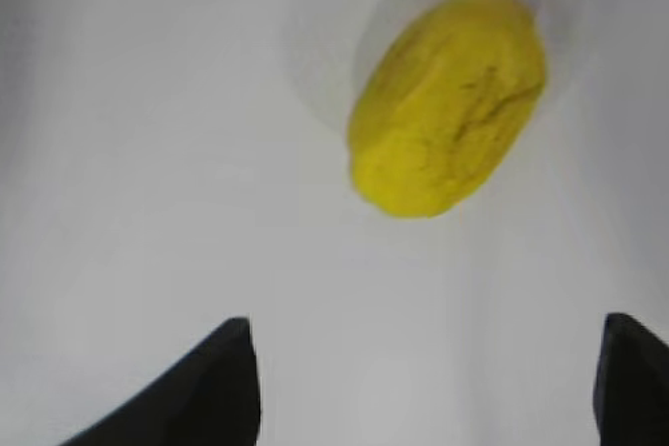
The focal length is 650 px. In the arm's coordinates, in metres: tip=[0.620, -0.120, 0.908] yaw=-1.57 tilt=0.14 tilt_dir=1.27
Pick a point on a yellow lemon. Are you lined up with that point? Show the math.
Yellow lemon: pixel (446, 102)
Where the gripper would land: (456, 199)
Offset right in the picture ~ -0.003 m
Offset up in the picture ~ 0.031 m
Picture right, in the arm's axes = (cos(yaw), sin(yaw)) = (cos(-1.57), sin(-1.57)) = (0.001, -1.000)
Picture up, in the arm's axes = (-sin(yaw), cos(yaw)) = (1.000, 0.001)
Move = offset right * picture right + offset up * picture up = -0.003 * (0.001, -1.000) + 0.031 * (1.000, 0.001) = (0.031, 0.003) m
Goal = tip + move = (0.620, -0.120) + (0.031, 0.003) = (0.651, -0.117) m
Distance to move = sqrt(0.031**2 + 0.003**2) = 0.031 m
Lined up (within 0.02 m)? 0.031 >= 0.02, so no
